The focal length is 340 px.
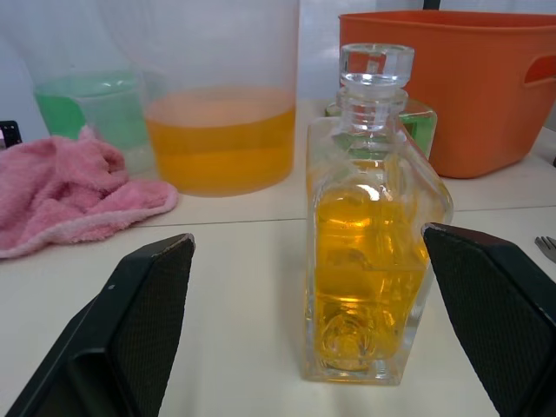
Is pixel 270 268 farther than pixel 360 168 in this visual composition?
Yes

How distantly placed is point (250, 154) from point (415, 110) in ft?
0.506

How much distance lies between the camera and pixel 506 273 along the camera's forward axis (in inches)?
2.60

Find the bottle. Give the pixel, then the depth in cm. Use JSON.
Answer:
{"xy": [373, 261], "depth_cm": 13.5}

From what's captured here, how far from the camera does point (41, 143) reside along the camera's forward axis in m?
0.293

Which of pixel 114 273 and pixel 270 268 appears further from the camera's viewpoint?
pixel 270 268

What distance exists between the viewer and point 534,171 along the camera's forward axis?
38.3 centimetres

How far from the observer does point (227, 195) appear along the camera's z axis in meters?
0.349

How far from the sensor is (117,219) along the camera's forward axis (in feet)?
0.969

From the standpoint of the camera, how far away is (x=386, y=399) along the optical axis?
6.70 inches

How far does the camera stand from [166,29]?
0.864ft

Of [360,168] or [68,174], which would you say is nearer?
[360,168]

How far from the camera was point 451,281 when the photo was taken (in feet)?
0.281

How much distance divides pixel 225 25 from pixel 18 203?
229 mm

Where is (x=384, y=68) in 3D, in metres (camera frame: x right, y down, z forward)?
(0.040, -0.051, 0.123)

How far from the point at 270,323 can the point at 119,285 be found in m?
0.160

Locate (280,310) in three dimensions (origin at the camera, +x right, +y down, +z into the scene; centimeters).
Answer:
(0.4, 6.6, 22.2)

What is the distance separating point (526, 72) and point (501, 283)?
0.319 meters
